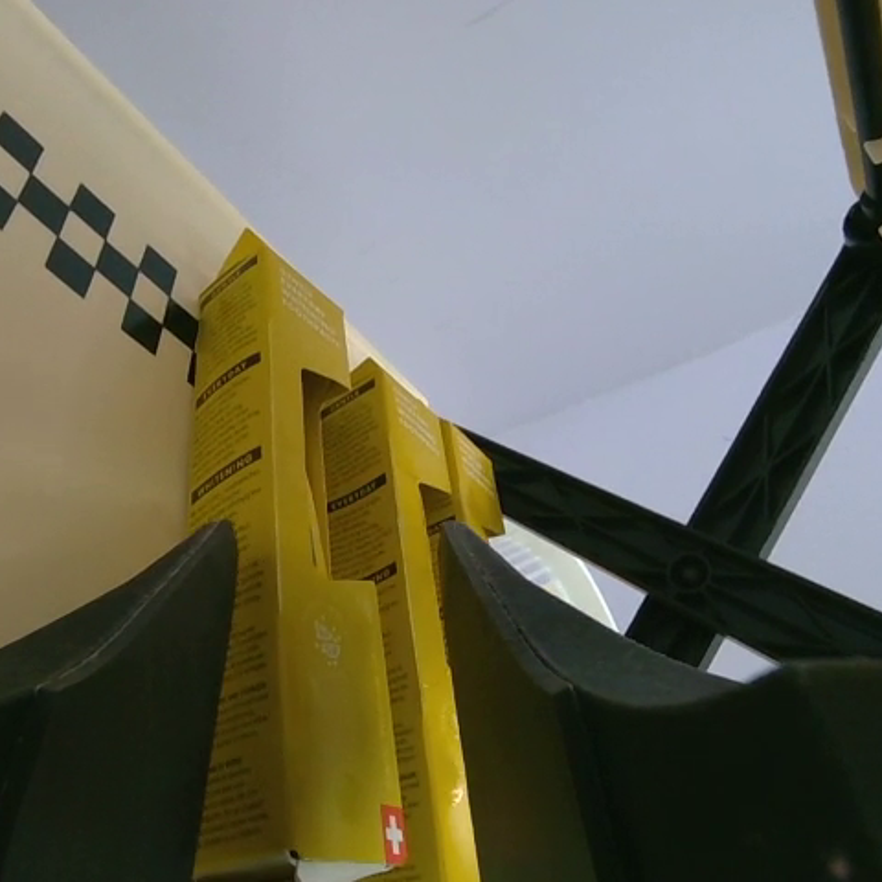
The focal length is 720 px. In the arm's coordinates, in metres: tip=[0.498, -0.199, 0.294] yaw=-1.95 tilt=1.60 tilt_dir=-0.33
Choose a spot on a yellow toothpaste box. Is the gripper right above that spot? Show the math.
Yellow toothpaste box: at (302, 798)
Where the gripper would land: (292, 556)
Gap right in the picture ~ 0.008 m
Gap up in the picture ~ -0.046 m
Picture right, in the arm's axes = (cos(yaw), sin(yaw)) = (cos(-1.95), sin(-1.95)) = (-0.370, -0.929)
Picture up, in the arm's axes = (-sin(yaw), cos(yaw)) = (0.929, -0.370)
Move = gap right * picture right + gap up * picture up = 0.008 * (-0.370, -0.929) + (-0.046) * (0.929, -0.370) = (-0.046, 0.010) m
Goal = tip + move = (0.498, -0.199) + (-0.046, 0.010) = (0.452, -0.189) m
Distance to move = sqrt((-0.046)**2 + 0.010**2) = 0.047 m
Lined up (within 0.02 m)? 0.047 >= 0.02, so no
